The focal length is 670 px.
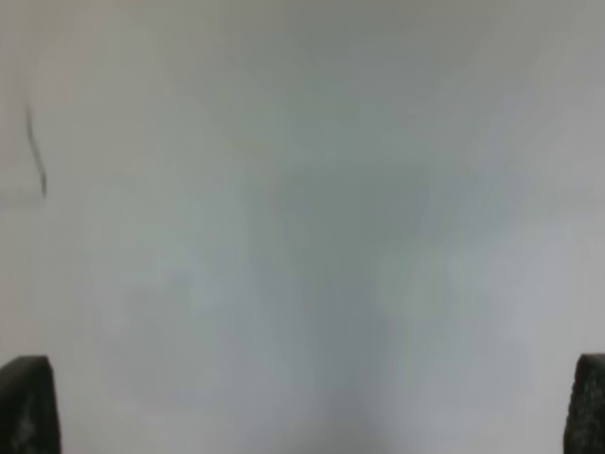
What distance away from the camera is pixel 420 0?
0.23 metres

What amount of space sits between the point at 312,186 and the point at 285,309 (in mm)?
55

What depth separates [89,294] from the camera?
28.5 cm

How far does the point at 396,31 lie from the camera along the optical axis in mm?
234

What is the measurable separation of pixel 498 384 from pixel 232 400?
0.11 meters

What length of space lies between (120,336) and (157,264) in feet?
0.13

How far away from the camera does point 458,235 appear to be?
25.9cm

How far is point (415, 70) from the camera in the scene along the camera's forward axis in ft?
0.78

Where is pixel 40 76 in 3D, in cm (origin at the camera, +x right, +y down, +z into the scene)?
(-9.9, -5.7, 25.4)

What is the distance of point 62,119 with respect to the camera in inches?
10.19

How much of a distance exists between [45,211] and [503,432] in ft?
0.70

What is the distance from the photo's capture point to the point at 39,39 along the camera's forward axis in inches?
9.77

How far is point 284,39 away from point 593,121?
0.11 metres

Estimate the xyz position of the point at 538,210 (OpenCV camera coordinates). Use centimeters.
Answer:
(8.7, -0.6, 25.2)

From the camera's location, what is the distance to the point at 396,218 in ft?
0.85

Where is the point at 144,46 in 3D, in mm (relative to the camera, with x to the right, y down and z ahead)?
(-58, -66, 245)

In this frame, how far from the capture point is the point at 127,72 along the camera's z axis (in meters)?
0.25

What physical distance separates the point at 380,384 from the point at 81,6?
190 millimetres
